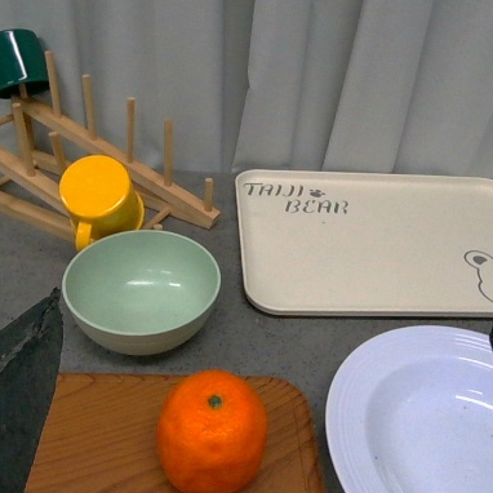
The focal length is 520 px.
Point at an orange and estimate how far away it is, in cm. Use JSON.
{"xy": [212, 432], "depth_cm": 30.4}
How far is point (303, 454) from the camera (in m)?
0.367
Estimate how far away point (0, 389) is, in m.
0.075
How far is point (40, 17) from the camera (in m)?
0.633
